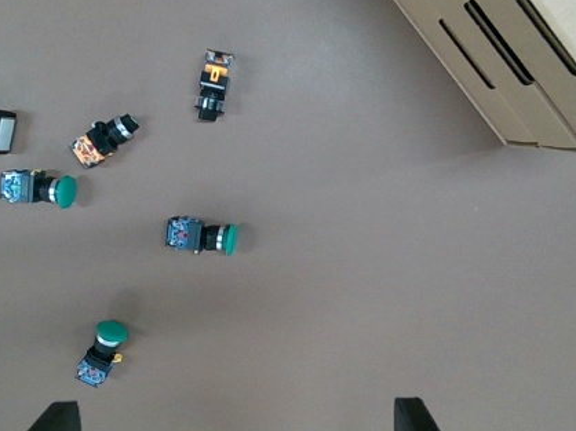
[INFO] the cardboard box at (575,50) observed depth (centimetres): 36.4
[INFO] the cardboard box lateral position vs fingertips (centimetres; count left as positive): -22.1
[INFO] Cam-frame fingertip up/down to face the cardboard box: up
